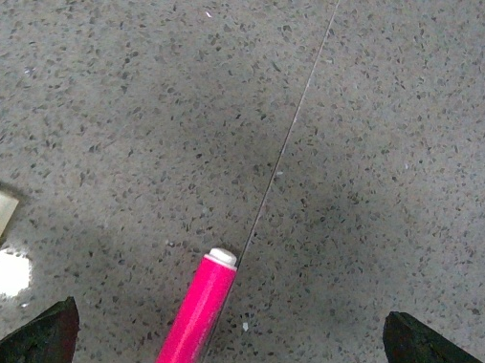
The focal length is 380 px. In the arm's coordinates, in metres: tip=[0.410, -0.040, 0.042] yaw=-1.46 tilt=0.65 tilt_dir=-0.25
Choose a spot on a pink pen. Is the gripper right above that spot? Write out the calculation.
Pink pen: pixel (214, 276)
Where the gripper would land: (181, 297)
Gap right in the picture: about 0.012 m
Gap up in the picture: about 0.009 m
Picture right, in the arm's axes = (cos(yaw), sin(yaw)) = (cos(-1.46), sin(-1.46)) = (0.111, -0.994)
Picture up, in the arm's axes = (-sin(yaw), cos(yaw)) = (0.994, 0.111)
Move = gap right * picture right + gap up * picture up = 0.012 * (0.111, -0.994) + 0.009 * (0.994, 0.111) = (0.010, -0.011) m
New position = tip + move = (0.410, -0.040) + (0.010, -0.011) = (0.420, -0.051) m
Distance to move = sqrt(0.010^2 + (-0.011)^2) = 0.015 m
Lined up (within 0.02 m)? 0.015 < 0.02, so yes
